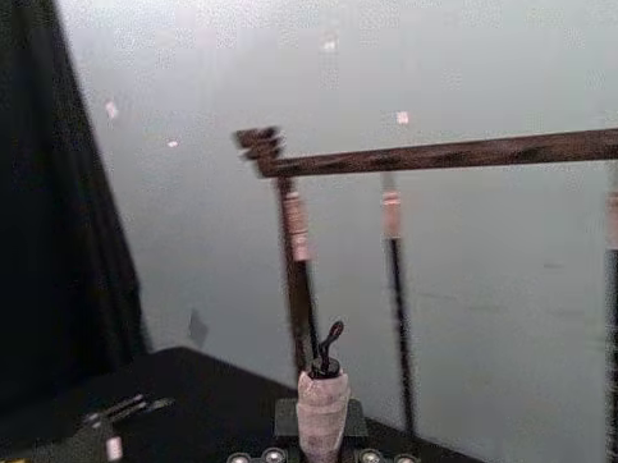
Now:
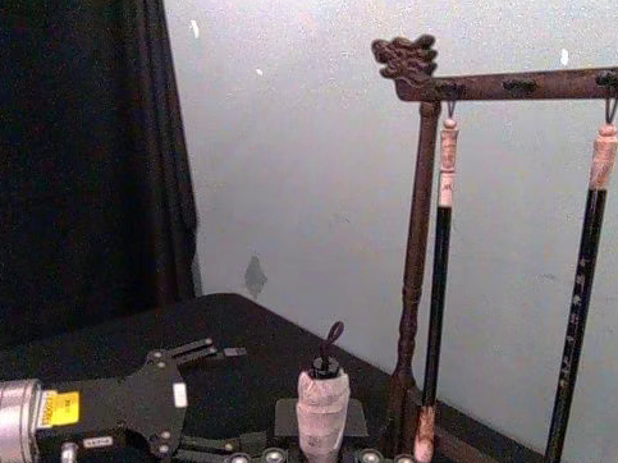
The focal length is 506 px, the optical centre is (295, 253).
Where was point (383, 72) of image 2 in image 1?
[247, 155]
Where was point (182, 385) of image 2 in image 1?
[115, 440]
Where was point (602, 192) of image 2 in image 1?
[395, 240]
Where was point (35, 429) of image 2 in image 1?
out of view
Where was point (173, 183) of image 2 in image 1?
[111, 252]
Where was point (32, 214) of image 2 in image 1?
out of view
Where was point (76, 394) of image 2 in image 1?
out of view
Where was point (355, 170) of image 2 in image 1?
[264, 224]
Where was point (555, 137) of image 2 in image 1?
[409, 182]
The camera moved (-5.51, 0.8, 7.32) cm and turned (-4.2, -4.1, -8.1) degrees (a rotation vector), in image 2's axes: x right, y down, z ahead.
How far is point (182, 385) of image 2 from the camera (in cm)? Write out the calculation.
In image 1: (115, 440)
Lens distortion: small
With the camera's turn undone = (115, 440) rotated by (4.2, 4.1, 8.1) degrees = (137, 372)
Shift in x = 137 - 182 = -45 px
Pixels from centre = 137 - 295 = -158 px
Depth = (focal length * move right - pixels from centre * move ahead) / shift = (506 * (-5.51) - (-158) * 7.32) / (-45) = (-2788.06 - (-1156.56)) / (-45) = -1631.5 / (-45) = 36.3 cm
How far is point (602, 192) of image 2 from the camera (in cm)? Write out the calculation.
In image 1: (395, 240)
Lens distortion: small
With the camera's turn undone = (395, 240) rotated by (4.2, 4.1, 8.1) degrees = (437, 219)
Shift in x = 437 - 602 = -165 px
Pixels from centre = 437 - 295 = 142 px
Depth = (focal length * move right - pixels from centre * move ahead) / shift = (506 * (-5.51) - 142 * 7.32) / (-165) = (-2788.06 - 1039.44) / (-165) = -3827.5 / (-165) = 23.2 cm
